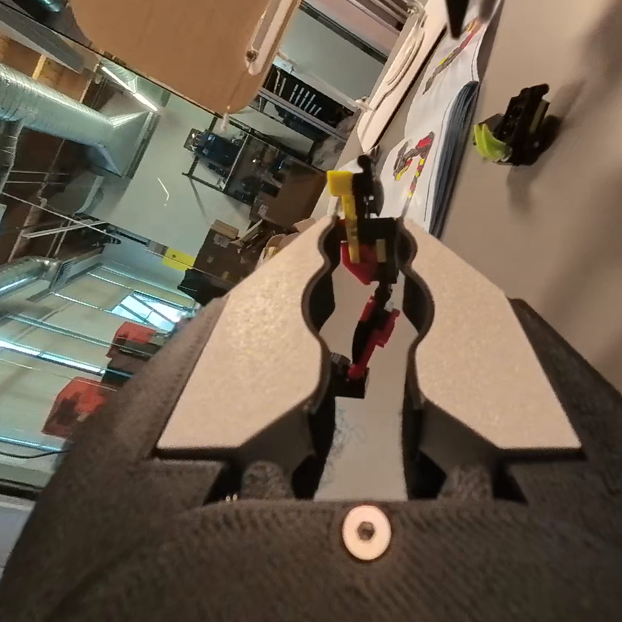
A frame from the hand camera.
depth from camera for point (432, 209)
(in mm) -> 229 mm
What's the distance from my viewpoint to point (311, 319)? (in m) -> 0.099 m
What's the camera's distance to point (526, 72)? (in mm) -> 200 mm
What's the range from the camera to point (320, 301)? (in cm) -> 10.3 cm
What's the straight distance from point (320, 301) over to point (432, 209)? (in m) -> 0.158 m
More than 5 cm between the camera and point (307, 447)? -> yes
